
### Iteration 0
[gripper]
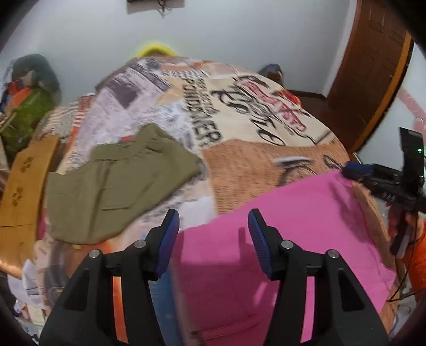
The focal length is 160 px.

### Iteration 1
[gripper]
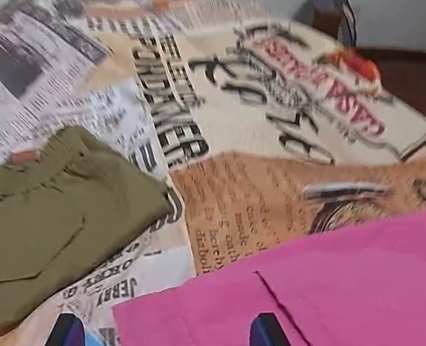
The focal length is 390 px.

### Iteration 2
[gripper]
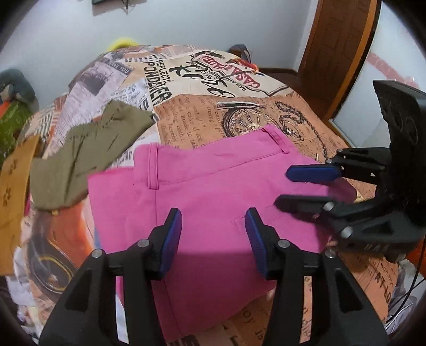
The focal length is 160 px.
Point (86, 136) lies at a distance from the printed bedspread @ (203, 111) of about 10.8 inches.
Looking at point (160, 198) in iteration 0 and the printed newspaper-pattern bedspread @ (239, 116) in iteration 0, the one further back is the printed newspaper-pattern bedspread @ (239, 116) in iteration 0.
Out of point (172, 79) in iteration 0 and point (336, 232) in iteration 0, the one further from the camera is point (172, 79) in iteration 0.
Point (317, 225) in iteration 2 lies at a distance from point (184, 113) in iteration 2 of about 8.9 inches.
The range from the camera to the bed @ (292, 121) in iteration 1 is 17.3 inches.
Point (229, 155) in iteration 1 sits 13.8 inches from the camera.
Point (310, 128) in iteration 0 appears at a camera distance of 14.4 inches.
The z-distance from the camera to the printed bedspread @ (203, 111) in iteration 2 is 9.6 inches.
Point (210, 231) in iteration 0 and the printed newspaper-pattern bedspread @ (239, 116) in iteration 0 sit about 10.1 inches from each other.
